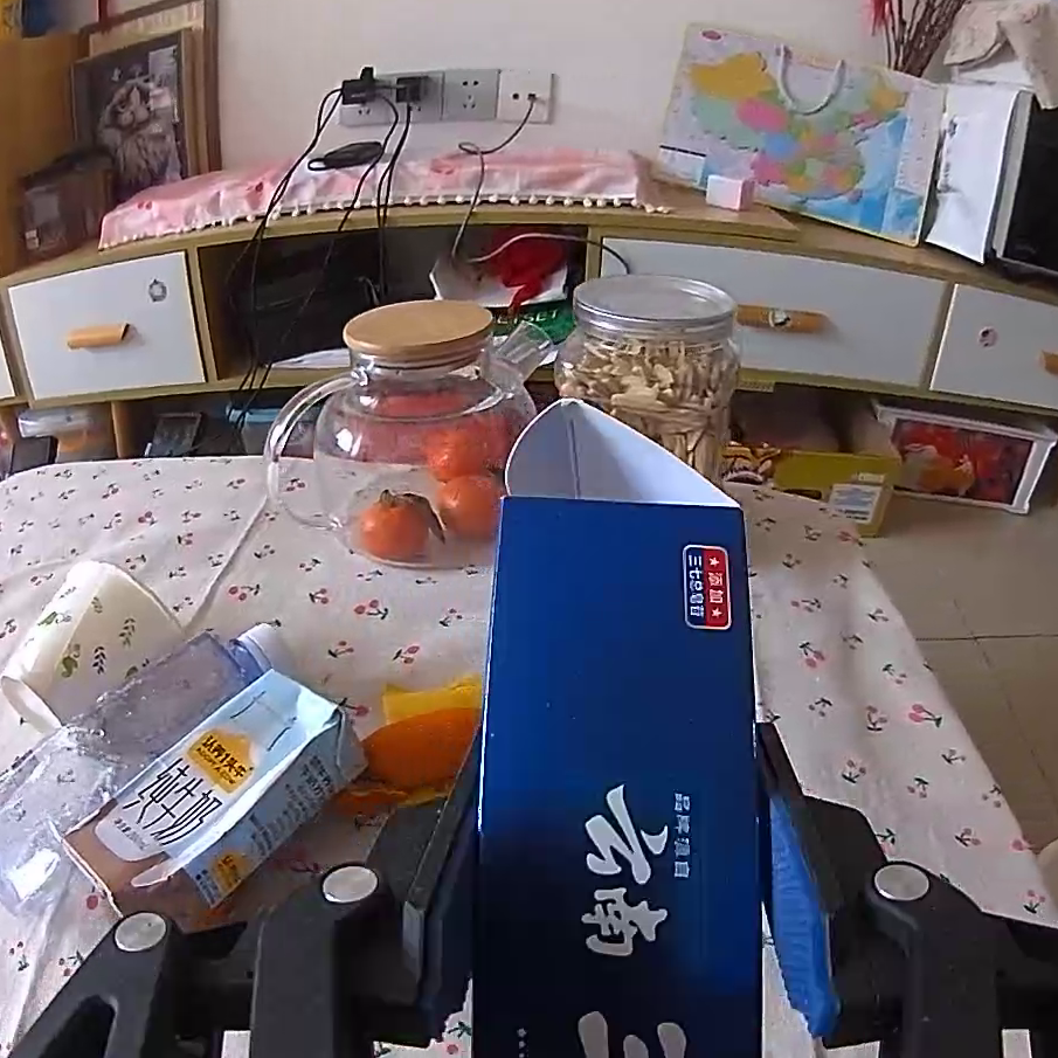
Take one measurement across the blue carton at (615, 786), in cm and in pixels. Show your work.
True size ≈ 4.0 cm
Edge pixels: (481, 786), (756, 786)
Apparent size = 756 − 481 = 275 px
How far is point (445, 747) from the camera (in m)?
0.28
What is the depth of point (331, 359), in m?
0.92
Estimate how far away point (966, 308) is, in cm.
88.9
